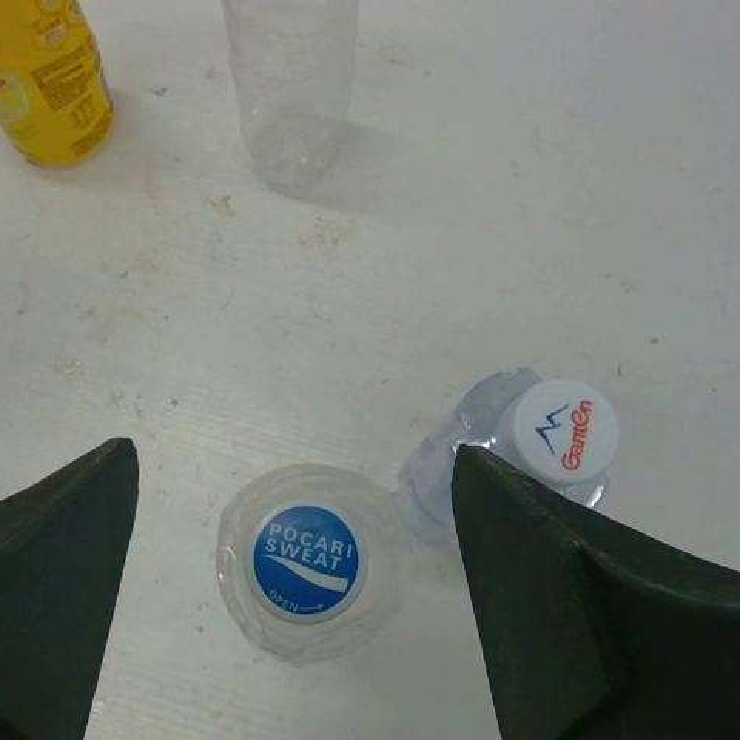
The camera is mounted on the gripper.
From the camera's view, which way would the yellow-orange bottle at (23, 47) have to be slid to move it toward the gripper, right or left? right
If you pull the yellow-orange bottle at (23, 47) toward the centre of the photo, on which side of it are you, right or left? right
